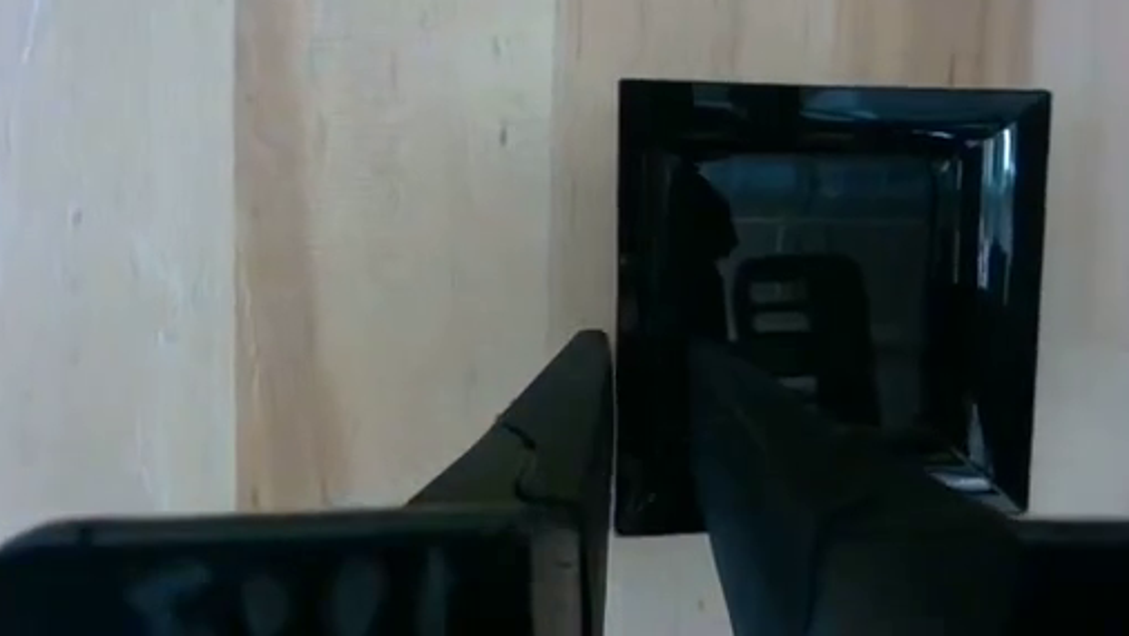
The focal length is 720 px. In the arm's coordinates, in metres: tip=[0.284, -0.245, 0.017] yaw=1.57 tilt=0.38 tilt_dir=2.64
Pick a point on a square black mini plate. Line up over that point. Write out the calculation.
Square black mini plate: pixel (833, 315)
Going straight down, the gripper lands at: (659, 366)
Offset right in the image ≈ 0.025 m
Offset up in the image ≈ 0.008 m
Image right, in the arm's axes = (cos(yaw), sin(yaw)) = (cos(1.57), sin(1.57)) = (0.001, 1.000)
Image up, in the arm's axes = (-sin(yaw), cos(yaw)) = (-1.000, 0.001)
Move = offset right * image right + offset up * image up = 0.025 * (0.001, 1.000) + 0.008 * (-1.000, 0.001) = (-0.008, 0.025) m
New position = tip + move = (0.284, -0.245) + (-0.008, 0.025) = (0.276, -0.220) m
Distance to move = sqrt((-0.008)^2 + 0.025^2) = 0.026 m
Lined up already (within 0.02 m)? 0.026 >= 0.02, so no
